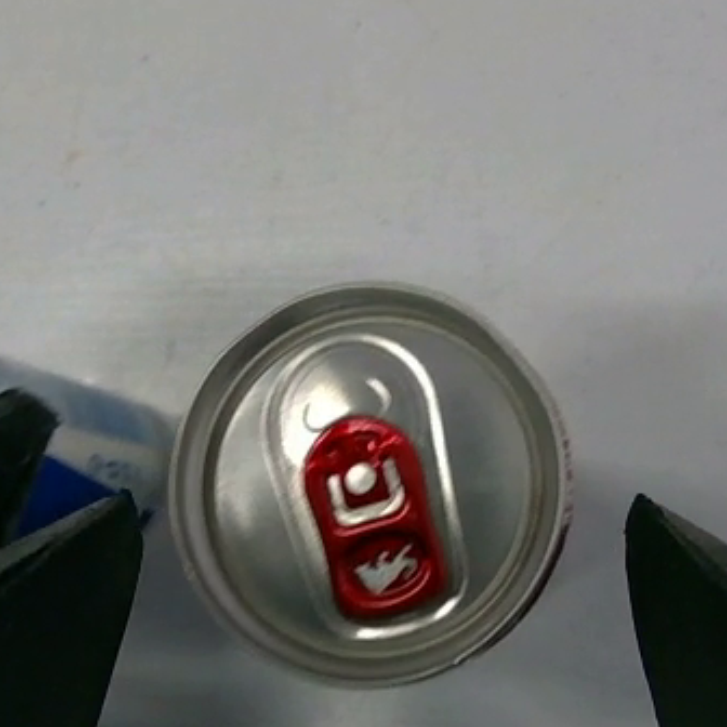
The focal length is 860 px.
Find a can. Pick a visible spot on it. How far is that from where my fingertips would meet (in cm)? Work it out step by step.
Where the fingertips would meet: at (378, 526), depth: about 14.9 cm
Can: at (371, 468), depth: about 10.9 cm
Forward = object depth - fingertip depth = 10.9 - 14.9 = -4.0 cm
Right of the fingertips: about 0.0 cm
Down from the fingertips: about -1.2 cm
Total distance = sqrt(forward^2 + right^2 + down^2) = sqrt((-4.0)^2 + 0.0^2 + (-1.2)^2) = 4.2 cm
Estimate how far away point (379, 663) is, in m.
0.107
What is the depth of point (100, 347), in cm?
27.0
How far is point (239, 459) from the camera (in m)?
0.116
